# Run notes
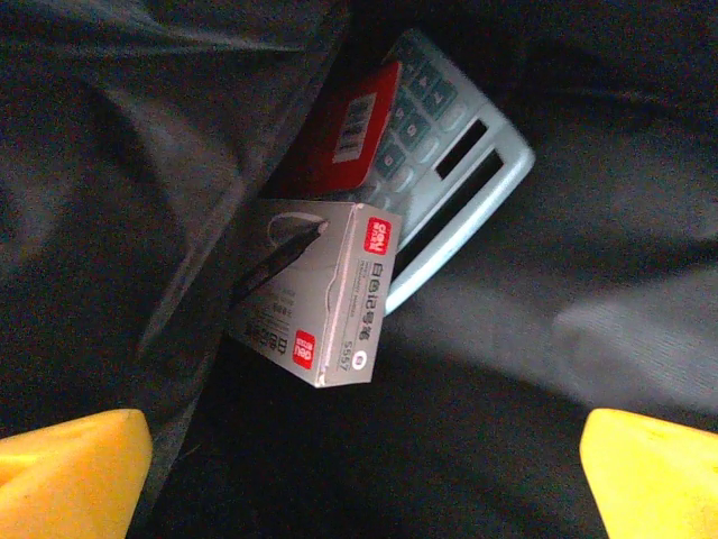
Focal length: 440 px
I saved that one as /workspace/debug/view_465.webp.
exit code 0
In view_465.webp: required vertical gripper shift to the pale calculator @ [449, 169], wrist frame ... up: 3.1cm
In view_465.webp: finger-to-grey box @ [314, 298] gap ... 9.4cm
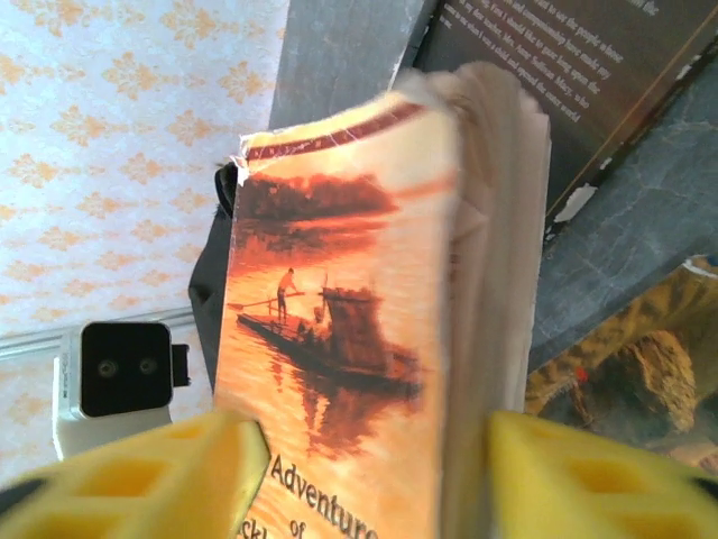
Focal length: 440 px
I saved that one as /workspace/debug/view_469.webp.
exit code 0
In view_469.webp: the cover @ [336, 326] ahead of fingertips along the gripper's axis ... 2.8cm
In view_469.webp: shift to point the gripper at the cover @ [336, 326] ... left: 0.7cm; up: 0.8cm
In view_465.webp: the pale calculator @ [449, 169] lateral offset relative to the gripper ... right: 3.4cm
